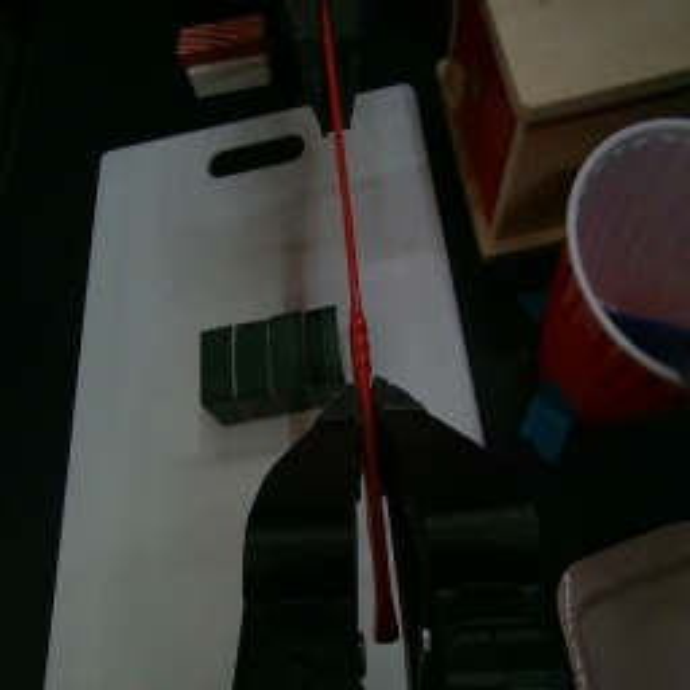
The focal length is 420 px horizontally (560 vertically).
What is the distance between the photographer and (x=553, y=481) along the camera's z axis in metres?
0.233

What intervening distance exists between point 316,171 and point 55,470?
232 millimetres

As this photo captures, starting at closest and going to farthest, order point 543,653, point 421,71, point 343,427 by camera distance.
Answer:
point 543,653 < point 343,427 < point 421,71

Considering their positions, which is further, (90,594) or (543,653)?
(90,594)

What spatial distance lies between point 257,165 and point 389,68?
0.123 metres

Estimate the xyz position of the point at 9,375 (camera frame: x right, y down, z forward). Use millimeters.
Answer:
(-236, 16, 291)

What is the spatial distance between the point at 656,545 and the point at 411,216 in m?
0.199

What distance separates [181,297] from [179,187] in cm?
7.3

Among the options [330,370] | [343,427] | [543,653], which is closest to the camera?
[543,653]

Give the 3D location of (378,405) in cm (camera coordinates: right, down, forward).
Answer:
(0.8, 1.2, 11.6)

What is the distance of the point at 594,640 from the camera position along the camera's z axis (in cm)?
20.6

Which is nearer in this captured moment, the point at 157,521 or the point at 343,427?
the point at 343,427

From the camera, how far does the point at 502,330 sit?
0.262 metres

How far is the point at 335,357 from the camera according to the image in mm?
233

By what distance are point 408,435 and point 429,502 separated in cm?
2.3

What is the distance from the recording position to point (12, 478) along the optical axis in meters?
0.268

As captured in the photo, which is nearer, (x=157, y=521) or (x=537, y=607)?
(x=537, y=607)

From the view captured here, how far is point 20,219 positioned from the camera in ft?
1.095

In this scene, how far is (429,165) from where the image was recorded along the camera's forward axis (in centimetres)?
30.6

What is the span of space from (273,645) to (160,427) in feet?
0.735

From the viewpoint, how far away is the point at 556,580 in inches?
8.56

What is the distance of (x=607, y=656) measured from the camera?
0.669 feet

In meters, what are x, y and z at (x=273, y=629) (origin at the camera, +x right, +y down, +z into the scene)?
(-0.012, 0.035, 0.069)
